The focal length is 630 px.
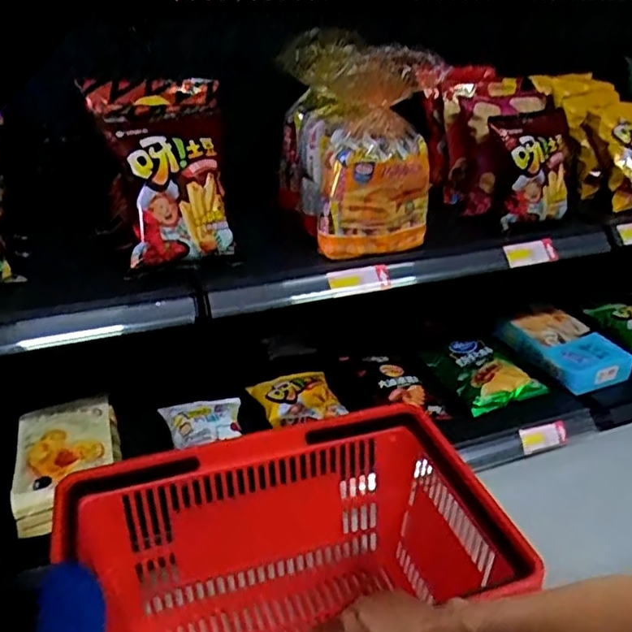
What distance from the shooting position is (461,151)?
3.348ft

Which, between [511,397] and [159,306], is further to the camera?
[511,397]

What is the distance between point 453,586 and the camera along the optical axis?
76.6 centimetres

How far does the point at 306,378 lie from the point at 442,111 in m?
0.513

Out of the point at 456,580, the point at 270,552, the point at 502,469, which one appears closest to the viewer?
the point at 456,580

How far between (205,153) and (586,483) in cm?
83.1

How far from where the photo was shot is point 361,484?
927 mm

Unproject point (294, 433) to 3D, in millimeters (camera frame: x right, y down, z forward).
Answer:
(-29, 158, 843)

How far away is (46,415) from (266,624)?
0.468 metres

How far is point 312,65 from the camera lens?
938 millimetres

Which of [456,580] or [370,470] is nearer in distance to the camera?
[456,580]

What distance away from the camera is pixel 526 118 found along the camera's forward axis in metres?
0.928

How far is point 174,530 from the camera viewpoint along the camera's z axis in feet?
2.721

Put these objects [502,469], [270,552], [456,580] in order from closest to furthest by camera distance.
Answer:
[456,580], [270,552], [502,469]

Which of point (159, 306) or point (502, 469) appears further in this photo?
point (502, 469)

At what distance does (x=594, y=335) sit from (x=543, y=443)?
24.0 centimetres

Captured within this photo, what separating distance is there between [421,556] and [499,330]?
53.4cm

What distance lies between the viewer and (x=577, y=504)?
3.519ft

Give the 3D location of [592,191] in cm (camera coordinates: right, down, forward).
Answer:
(47.9, -21.6, 107.1)

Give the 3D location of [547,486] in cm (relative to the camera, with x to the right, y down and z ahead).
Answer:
(40.5, 29.9, 107.8)

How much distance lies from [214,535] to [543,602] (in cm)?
51.5

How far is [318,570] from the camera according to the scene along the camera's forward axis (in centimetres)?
91.7

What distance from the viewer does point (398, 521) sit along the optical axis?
920 millimetres
